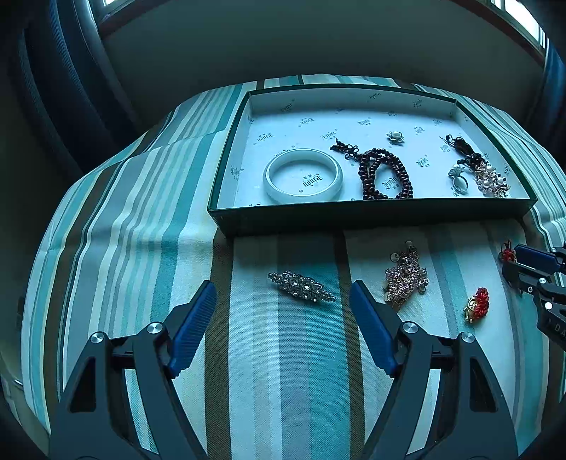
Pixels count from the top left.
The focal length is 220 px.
Holding the camera still, in which sideways direction must the dark green tray at [368, 218] be moved to be centred in the image?
(a) left (b) right

(a)

the spot where the silver bar brooch at [301, 287] is: what camera-relative move (left/right, up/down, forward/back) gets the dark green tray at [368, 218] there?
(a) 5 cm left / 4 cm down / 1 cm back (b) 5 cm right / 4 cm down / 1 cm back (c) 5 cm left / 4 cm up / 1 cm back (d) 5 cm right / 4 cm up / 1 cm back

(a)

